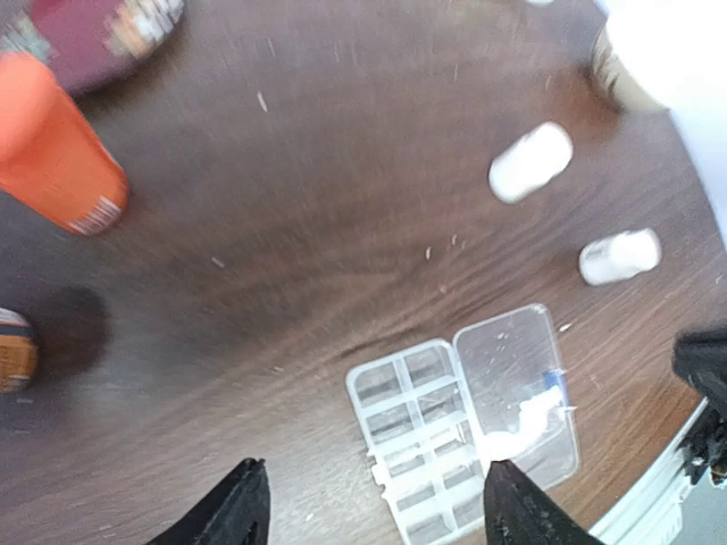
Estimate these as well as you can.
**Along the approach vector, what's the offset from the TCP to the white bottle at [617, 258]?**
Approximately 7 in.

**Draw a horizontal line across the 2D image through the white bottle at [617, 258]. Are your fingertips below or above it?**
Below.

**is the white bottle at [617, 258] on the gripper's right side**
Yes.

